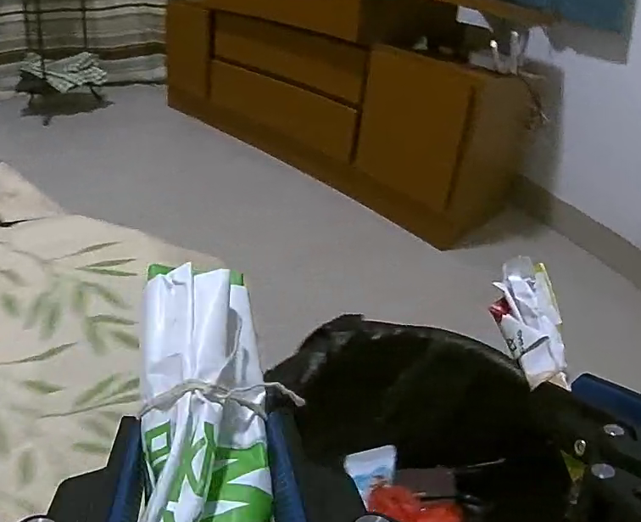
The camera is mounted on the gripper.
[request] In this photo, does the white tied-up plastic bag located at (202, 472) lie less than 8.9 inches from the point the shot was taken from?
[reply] Yes.
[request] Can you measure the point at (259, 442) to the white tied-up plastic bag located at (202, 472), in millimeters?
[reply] Around 16 millimeters, point to point.
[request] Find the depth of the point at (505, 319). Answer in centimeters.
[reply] 20.4 centimeters from the camera.
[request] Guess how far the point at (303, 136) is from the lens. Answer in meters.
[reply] Estimated at 1.663 meters.
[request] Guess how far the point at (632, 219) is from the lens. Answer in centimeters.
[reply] Its depth is about 152.2 centimeters.
